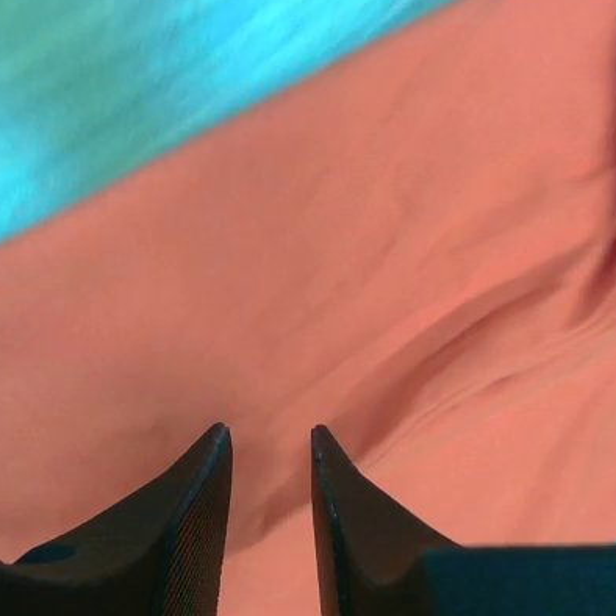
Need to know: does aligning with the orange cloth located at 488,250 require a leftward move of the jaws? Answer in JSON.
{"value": false}
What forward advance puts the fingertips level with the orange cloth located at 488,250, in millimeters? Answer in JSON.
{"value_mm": 65}
